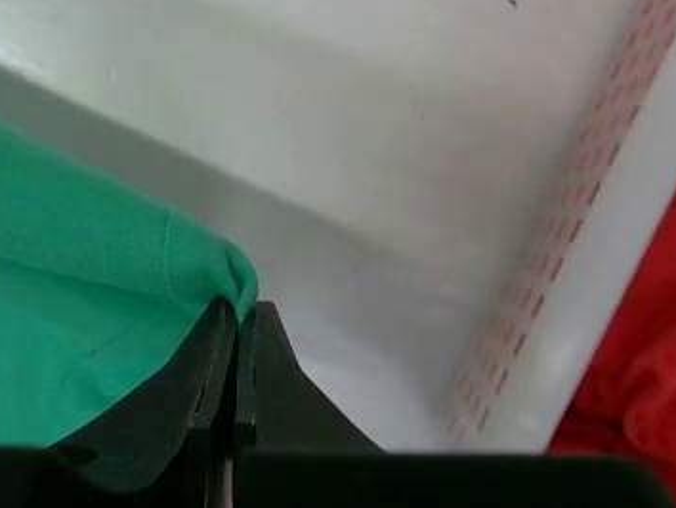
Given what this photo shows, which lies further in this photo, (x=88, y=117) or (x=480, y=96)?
(x=480, y=96)

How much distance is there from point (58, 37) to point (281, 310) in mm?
109

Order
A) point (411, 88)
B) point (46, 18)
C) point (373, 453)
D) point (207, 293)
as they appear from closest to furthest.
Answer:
point (373, 453), point (207, 293), point (46, 18), point (411, 88)

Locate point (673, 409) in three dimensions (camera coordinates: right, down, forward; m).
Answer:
(0.083, 0.039, 0.195)

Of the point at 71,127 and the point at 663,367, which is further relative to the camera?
the point at 71,127

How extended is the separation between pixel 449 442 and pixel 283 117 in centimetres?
12.0

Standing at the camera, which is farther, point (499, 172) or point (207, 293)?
point (499, 172)

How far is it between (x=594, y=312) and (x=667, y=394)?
0.046 m

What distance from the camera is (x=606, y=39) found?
25.0 centimetres

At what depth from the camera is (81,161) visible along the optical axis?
0.732 ft

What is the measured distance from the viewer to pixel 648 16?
0.739ft

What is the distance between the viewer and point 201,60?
0.739 ft

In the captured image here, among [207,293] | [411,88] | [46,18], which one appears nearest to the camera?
[207,293]

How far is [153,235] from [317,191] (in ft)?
0.262

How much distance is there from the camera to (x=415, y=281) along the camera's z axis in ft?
0.824

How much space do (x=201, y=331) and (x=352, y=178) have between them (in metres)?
0.128

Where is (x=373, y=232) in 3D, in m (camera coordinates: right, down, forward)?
(0.011, -0.007, 0.246)

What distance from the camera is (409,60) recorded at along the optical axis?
23.8 cm

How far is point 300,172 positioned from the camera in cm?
23.8

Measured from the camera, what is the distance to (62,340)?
8.23 inches

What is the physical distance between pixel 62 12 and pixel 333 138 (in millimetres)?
91

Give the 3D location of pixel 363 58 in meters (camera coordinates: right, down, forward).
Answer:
(0.008, -0.062, 0.235)

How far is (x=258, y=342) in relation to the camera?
11.6 centimetres
